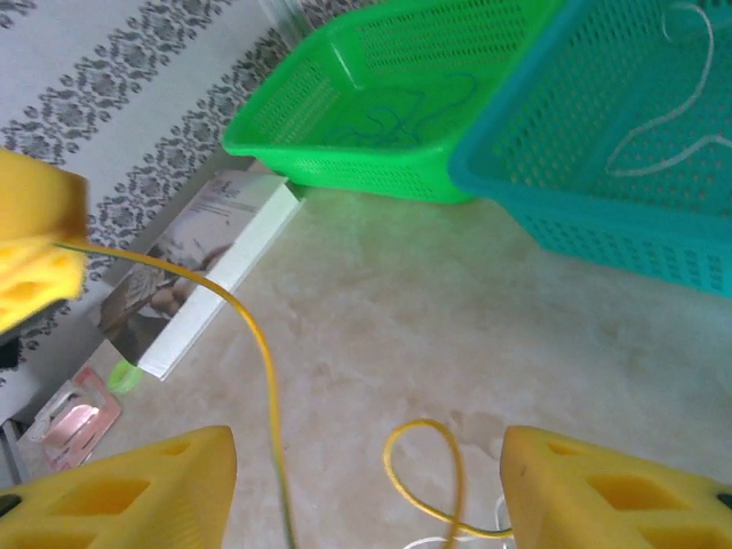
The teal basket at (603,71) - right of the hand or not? Yes
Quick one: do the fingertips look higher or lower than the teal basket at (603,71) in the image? Lower
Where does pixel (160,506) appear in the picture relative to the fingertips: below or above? Below
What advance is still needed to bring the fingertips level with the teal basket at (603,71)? Roughly 33.5 centimetres
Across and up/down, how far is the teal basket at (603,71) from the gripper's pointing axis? Right: 19.6 centimetres / up: 6.7 centimetres
